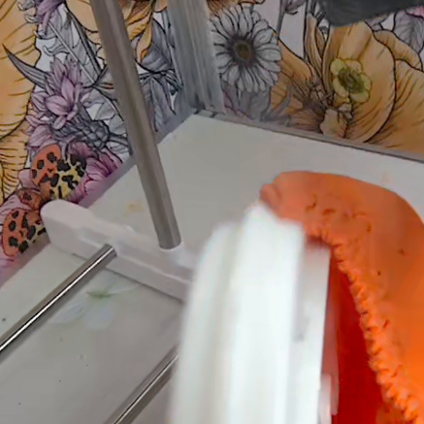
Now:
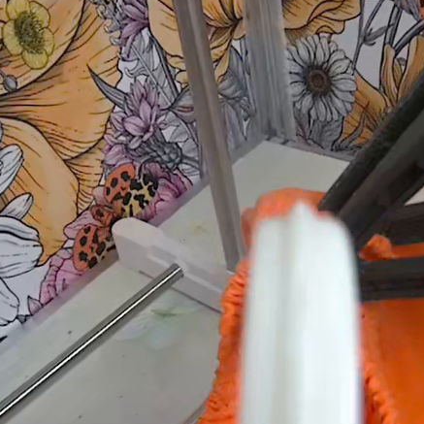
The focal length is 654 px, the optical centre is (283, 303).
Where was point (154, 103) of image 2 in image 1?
[77, 81]
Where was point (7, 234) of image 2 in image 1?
out of view
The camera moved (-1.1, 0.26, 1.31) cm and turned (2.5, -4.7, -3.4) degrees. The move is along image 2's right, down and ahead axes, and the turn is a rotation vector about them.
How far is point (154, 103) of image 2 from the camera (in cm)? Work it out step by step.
Match in image 1: (77, 81)
Lens distortion: small, but non-square pixels can throw off triangulation
Depth by eye ~ 81.1 cm
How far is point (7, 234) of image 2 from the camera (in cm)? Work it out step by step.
Match in image 1: out of view, so can't triangulate
Depth by eye ~ 69.3 cm
